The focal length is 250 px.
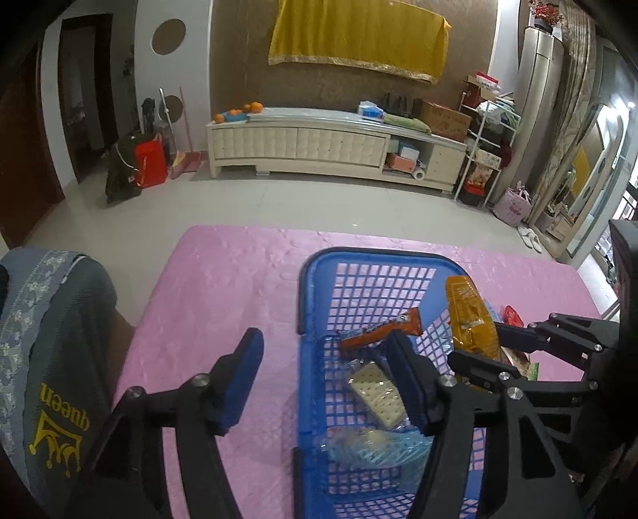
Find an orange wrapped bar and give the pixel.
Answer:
(380,334)

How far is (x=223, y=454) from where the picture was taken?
183 millimetres

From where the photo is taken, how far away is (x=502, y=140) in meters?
1.169

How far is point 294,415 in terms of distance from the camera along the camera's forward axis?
22.7 cm

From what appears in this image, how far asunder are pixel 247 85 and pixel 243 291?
1.630 metres

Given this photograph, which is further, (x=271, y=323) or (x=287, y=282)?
(x=287, y=282)

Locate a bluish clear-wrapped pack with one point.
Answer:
[370,444]

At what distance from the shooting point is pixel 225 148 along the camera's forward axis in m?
1.278

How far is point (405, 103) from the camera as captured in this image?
4.433 ft

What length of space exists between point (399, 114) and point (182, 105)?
1.515m

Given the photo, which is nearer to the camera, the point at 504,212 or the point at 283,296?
the point at 283,296

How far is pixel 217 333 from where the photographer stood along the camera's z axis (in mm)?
283

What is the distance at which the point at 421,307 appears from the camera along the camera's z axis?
10.68 inches

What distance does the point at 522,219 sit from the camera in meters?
1.464

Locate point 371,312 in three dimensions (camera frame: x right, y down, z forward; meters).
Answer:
(0.057, 0.052, 0.281)

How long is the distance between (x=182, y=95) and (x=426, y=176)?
71.86 inches

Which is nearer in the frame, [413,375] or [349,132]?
[413,375]

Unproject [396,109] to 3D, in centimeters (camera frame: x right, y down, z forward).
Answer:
(50.4, -108.8, 136.6)

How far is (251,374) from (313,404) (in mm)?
62
